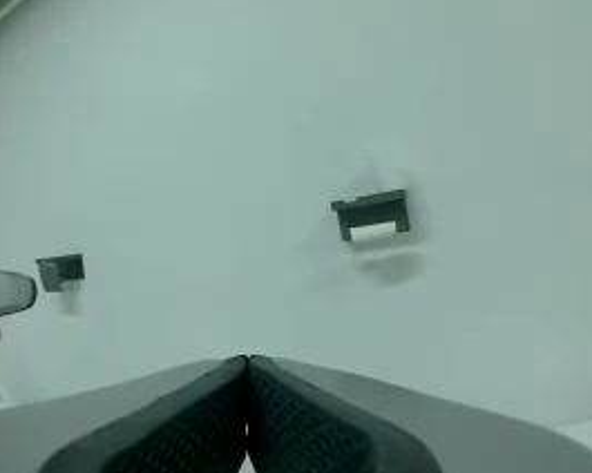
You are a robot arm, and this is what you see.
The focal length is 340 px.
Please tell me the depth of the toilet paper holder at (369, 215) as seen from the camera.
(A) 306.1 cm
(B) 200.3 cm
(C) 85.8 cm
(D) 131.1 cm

C

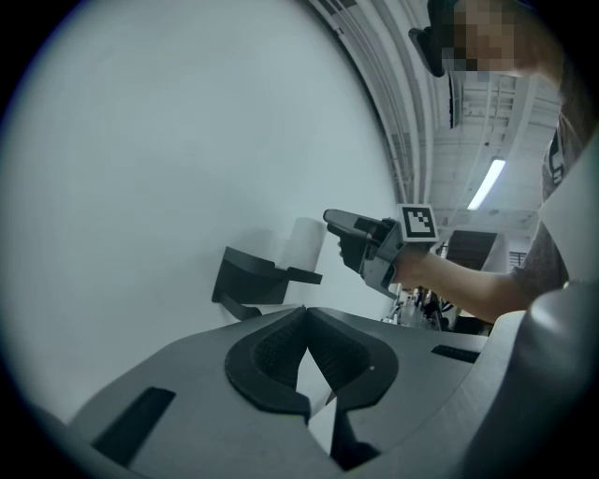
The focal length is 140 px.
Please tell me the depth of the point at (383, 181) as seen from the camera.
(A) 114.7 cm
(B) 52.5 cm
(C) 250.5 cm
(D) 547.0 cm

A

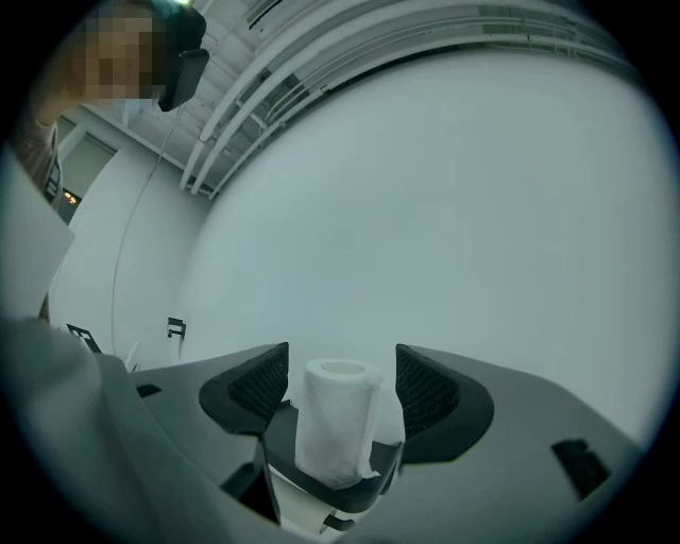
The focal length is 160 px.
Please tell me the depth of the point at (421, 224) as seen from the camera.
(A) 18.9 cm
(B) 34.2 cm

A

